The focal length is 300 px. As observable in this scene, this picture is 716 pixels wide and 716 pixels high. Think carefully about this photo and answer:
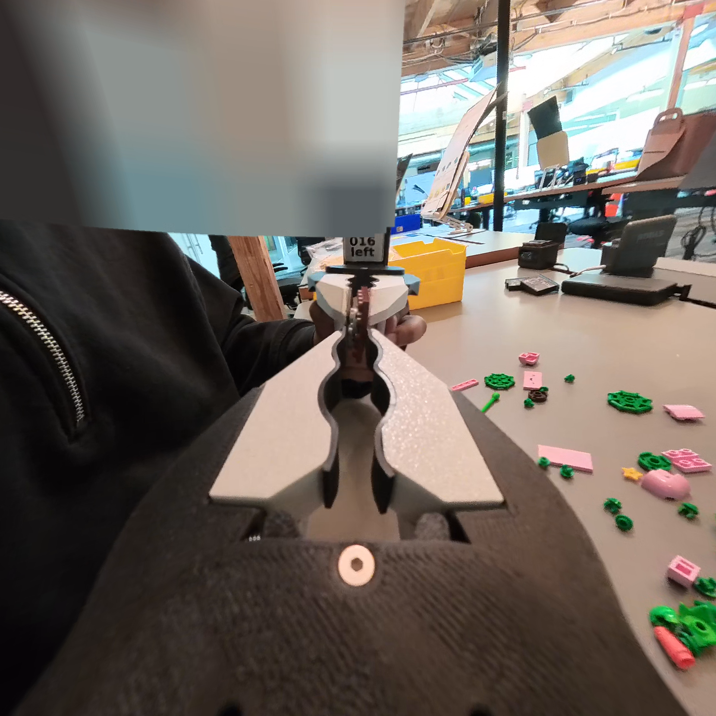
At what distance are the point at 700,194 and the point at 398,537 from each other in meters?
2.41

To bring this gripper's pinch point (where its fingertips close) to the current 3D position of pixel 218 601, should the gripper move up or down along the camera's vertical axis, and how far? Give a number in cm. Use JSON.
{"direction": "down", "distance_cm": 5.1}

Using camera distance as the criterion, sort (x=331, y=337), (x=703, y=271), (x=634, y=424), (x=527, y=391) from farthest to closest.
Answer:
(x=703, y=271) > (x=527, y=391) > (x=634, y=424) > (x=331, y=337)

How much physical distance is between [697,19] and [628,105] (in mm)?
1325

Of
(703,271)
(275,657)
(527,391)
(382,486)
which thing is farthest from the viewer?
(703,271)

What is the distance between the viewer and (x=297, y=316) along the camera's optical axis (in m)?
0.69

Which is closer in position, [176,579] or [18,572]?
[176,579]

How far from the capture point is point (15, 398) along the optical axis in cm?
14.4

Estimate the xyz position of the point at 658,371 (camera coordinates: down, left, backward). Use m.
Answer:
(0.013, -0.290, -0.290)

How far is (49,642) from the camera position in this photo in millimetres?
134

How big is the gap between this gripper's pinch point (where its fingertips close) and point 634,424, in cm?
24.3

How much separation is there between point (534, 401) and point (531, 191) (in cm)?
289.5

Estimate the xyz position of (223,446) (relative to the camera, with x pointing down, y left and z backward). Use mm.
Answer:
(22, 34, -75)

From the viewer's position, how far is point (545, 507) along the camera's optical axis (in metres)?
0.06

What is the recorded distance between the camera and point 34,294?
167 mm

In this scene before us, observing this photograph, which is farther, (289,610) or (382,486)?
(382,486)

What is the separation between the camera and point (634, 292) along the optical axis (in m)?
0.43

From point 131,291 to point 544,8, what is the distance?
26.413 ft

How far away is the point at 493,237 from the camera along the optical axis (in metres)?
1.07

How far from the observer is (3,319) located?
0.479ft

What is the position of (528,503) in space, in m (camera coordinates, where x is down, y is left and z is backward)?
(0.031, -0.036, -0.063)

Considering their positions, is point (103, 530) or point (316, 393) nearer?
point (316, 393)

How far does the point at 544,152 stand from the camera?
2394mm

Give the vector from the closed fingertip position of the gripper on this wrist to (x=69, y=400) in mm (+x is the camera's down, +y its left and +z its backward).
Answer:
(38, 161, -15)

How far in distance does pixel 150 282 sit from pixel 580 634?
0.33 meters

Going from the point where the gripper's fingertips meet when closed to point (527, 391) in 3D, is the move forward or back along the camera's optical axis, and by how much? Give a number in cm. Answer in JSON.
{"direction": "forward", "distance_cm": 14.8}

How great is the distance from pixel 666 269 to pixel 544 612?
74.1cm
